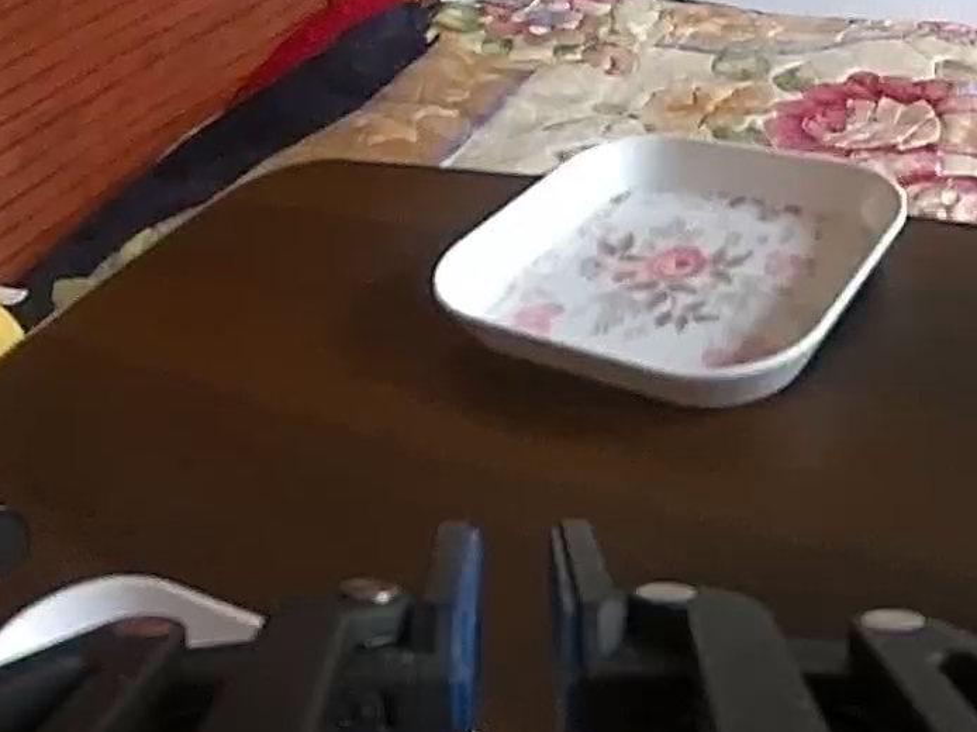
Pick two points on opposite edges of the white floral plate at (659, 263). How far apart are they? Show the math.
Real size ≈ 14.6 cm
Opposite edges: (460, 240), (855, 295)
Apparent size = √((855 - 460)² + (295 - 240)²) = 399 px
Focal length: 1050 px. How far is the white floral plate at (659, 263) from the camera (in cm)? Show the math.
Depth = focal length × real size / apparent size = 1050 × 14.6 / 399 = 38.4 cm
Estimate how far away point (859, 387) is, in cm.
31.1
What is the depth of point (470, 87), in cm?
119.5
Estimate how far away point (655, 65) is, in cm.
124.8
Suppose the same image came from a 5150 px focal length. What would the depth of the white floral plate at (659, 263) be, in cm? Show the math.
Depth = focal length × real size / apparent size = 5150 × 14.6 / 399 = 188.4 cm
